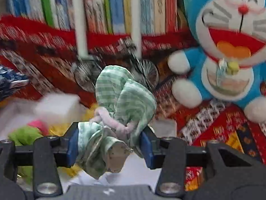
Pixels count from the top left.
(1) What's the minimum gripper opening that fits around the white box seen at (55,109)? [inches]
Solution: about 2.9 inches
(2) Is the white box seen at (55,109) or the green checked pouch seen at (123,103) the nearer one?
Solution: the green checked pouch
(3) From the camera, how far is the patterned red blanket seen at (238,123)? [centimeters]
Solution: about 31.2 centimeters
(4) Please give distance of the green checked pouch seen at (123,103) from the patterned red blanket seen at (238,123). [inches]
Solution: about 11.4 inches
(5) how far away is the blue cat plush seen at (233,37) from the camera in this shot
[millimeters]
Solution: about 263 millimeters
